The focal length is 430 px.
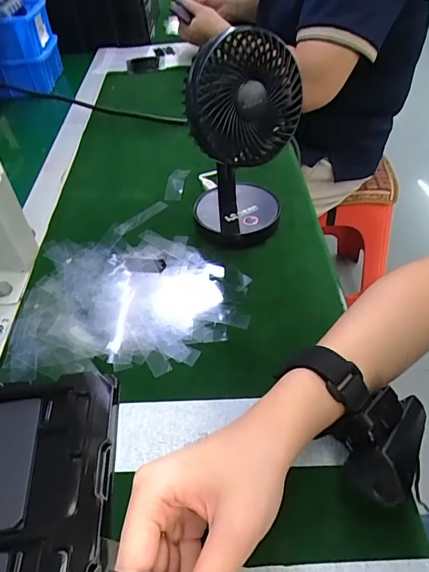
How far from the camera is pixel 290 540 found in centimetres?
25.8

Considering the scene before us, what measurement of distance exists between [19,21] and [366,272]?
1.10 m

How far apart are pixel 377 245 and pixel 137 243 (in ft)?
3.37

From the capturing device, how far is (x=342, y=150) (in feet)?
3.58

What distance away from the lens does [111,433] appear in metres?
0.31

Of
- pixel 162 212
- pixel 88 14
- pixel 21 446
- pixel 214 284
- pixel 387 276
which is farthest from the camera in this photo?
pixel 88 14

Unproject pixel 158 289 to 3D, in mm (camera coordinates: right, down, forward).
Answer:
(-53, 3, 408)

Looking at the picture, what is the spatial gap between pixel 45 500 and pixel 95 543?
4.8cm

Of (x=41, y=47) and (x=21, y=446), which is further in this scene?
(x=41, y=47)

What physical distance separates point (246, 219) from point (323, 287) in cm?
10.8

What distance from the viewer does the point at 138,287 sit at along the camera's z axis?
0.41 metres

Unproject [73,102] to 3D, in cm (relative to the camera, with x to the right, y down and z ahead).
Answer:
(-22.9, -29.8, 69.8)

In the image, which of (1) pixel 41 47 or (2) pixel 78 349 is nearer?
(2) pixel 78 349

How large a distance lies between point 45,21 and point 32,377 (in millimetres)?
705

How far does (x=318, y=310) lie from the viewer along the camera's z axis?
1.284 feet

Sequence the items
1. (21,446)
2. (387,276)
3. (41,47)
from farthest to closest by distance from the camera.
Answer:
(41,47) → (387,276) → (21,446)

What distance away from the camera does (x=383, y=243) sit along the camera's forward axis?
130.3 cm

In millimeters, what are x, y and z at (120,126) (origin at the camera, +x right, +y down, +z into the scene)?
(-150, -254, 686)

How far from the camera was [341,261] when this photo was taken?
1862 millimetres

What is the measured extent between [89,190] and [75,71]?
70.1 cm

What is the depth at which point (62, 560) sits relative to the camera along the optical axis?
9.84 inches

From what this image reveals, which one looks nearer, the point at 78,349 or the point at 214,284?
the point at 78,349

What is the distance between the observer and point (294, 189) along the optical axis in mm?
522
